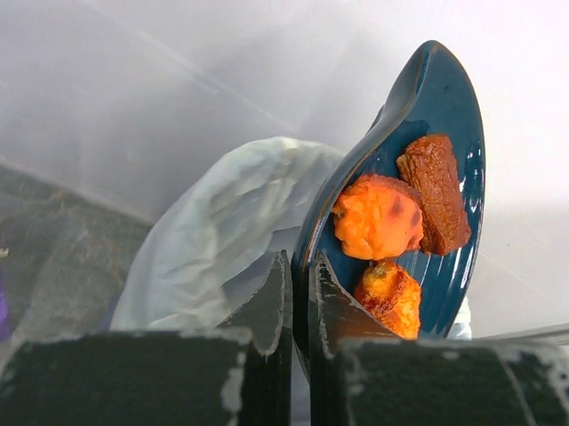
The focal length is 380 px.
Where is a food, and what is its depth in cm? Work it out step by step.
Pixel: (387, 292)
Edge pixels: (366, 272), (419, 320)
Size in the image = sqrt((419 - 366)**2 + (320 - 272)**2) = 72 px
True size ~ 3.3 cm
Depth = focal length * true size / size in the image = 380 * 3.3 / 72 = 17.4 cm
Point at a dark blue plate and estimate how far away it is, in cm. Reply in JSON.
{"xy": [431, 102], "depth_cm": 18.3}
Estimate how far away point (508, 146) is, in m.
0.323
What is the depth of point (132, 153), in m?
0.363
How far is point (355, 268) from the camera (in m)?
0.167
